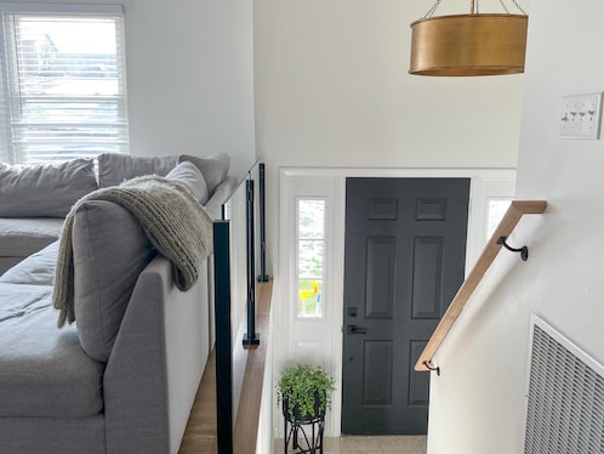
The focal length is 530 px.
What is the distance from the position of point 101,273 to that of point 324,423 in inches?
114

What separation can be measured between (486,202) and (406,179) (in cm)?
60

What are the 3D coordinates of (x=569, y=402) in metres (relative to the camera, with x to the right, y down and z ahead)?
(0.75, 0.49, 1.49)

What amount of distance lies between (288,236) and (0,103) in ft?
8.27

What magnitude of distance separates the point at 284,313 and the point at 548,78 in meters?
2.71

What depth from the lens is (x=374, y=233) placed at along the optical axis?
386cm

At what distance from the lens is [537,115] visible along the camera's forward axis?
67.6 inches

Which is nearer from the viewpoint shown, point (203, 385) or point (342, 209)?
point (203, 385)

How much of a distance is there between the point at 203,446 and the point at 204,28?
325cm

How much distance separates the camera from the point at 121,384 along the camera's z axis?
154cm

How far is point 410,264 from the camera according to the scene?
390cm

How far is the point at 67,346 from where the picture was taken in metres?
1.60

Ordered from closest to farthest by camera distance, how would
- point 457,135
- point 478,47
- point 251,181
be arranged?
point 478,47 < point 251,181 < point 457,135

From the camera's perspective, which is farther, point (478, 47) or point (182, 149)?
point (182, 149)

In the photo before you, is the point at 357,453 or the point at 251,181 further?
the point at 357,453

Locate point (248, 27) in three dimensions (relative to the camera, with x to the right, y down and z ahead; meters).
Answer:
(-0.42, -1.55, 4.11)

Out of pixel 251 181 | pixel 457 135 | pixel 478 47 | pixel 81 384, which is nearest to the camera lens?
pixel 81 384

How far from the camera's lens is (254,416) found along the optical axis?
217 cm

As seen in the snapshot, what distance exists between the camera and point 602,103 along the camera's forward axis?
1.33 m

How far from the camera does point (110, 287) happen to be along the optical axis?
1520 millimetres

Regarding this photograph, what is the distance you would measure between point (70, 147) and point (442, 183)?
2.93m

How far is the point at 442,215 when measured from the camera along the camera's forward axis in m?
3.84

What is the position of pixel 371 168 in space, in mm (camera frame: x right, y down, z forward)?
(495, -418, 3761)
